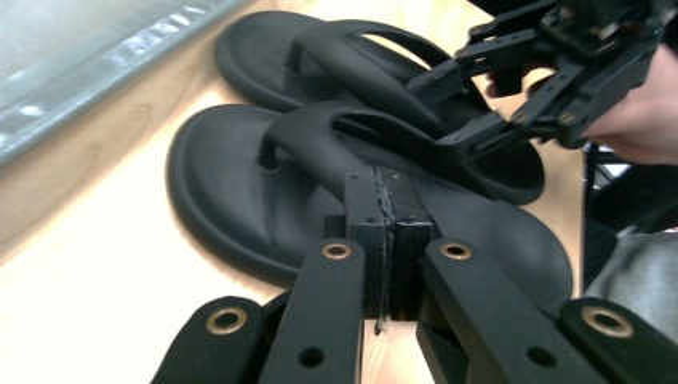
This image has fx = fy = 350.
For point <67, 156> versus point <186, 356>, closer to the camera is point <186, 356>.
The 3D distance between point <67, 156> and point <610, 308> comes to 9.9 in.
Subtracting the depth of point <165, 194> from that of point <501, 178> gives 2.1 in.
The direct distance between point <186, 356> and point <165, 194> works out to 7.0 in.
